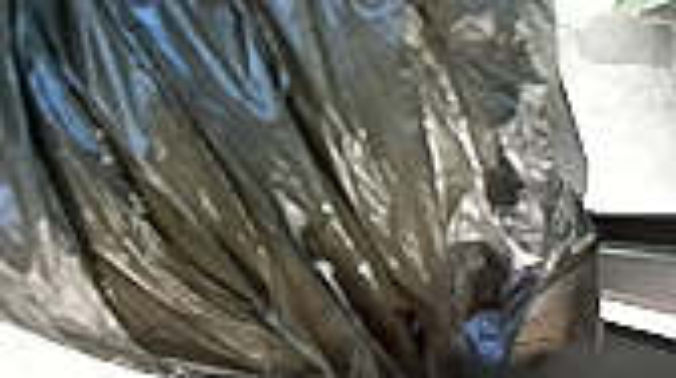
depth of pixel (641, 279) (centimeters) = 20.4
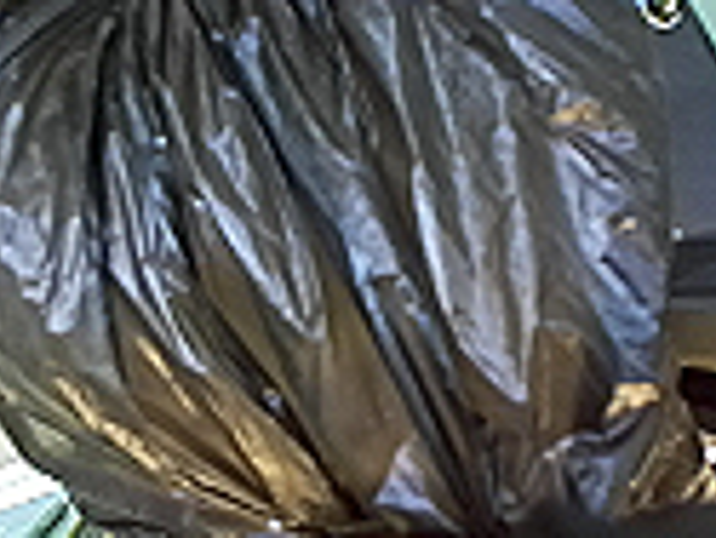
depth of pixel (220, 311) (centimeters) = 13.5
